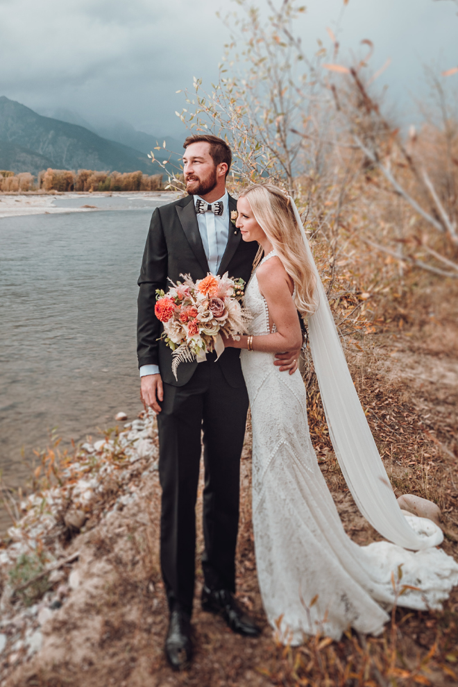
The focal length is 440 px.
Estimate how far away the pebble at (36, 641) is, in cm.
235.5
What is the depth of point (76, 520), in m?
3.287
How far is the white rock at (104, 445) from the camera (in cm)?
441.8
